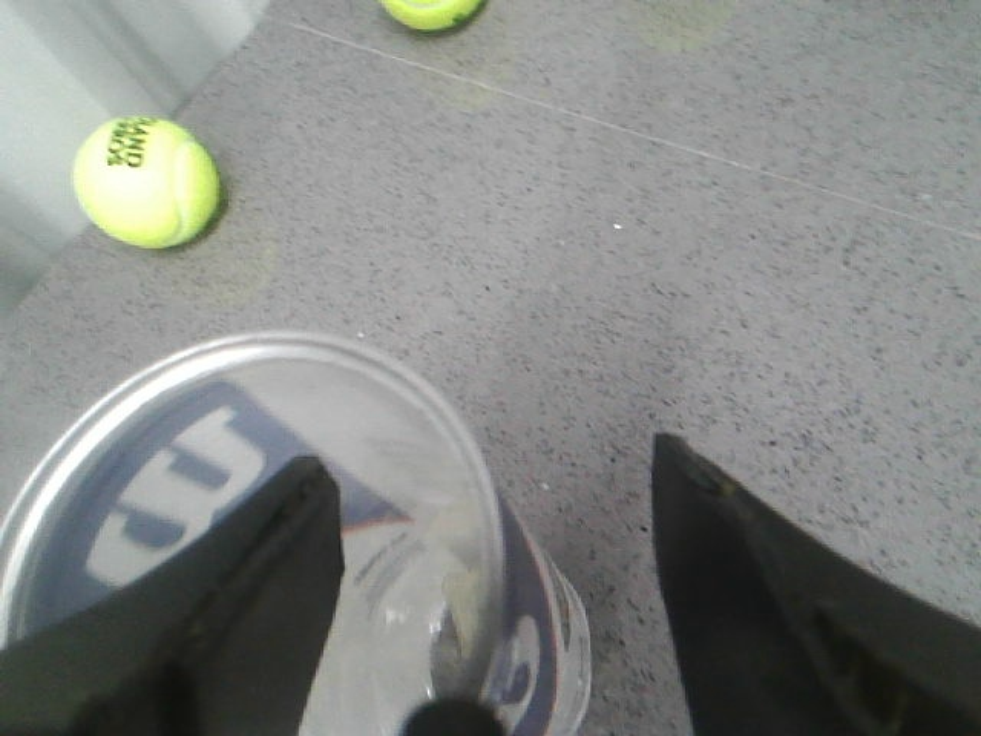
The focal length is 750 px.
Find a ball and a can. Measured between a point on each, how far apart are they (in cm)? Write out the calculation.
Ball: at (144, 180), depth ≈ 37.2 cm
Can: at (454, 606), depth ≈ 12.2 cm
Difference across the image ≈ 20.4 cm
Depth difference = 37.2 - 12.2 = 25.0 cm
Total distance = √(difference across the image² + depth difference²) = √(20.4² + 25.0²) = 32.3 cm
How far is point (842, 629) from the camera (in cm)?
7.2
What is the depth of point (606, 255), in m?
0.35
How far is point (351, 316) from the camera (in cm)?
37.3
